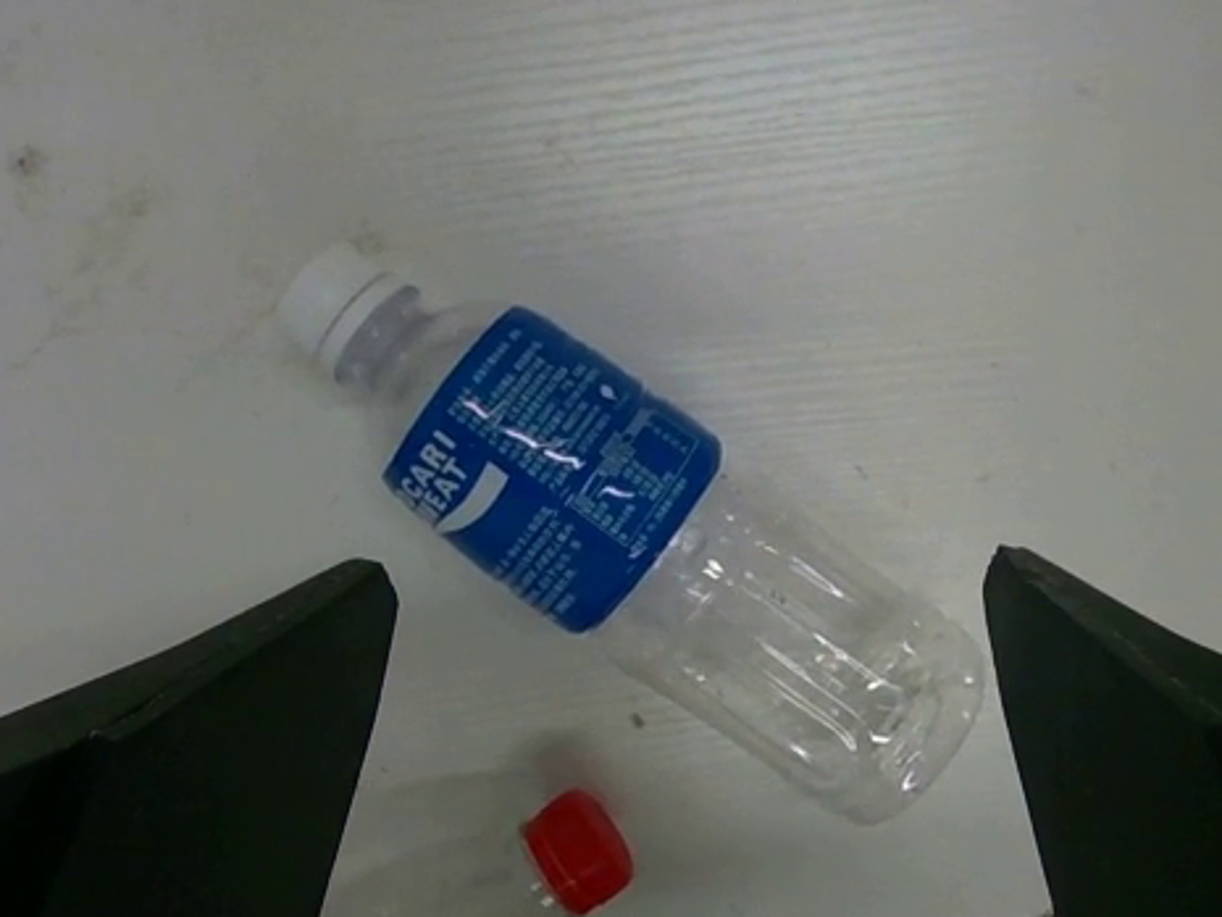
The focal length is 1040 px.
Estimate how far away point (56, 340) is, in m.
0.30
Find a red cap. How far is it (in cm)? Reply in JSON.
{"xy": [579, 855], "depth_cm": 29.8}
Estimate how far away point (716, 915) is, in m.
0.33
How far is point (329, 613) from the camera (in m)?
0.13
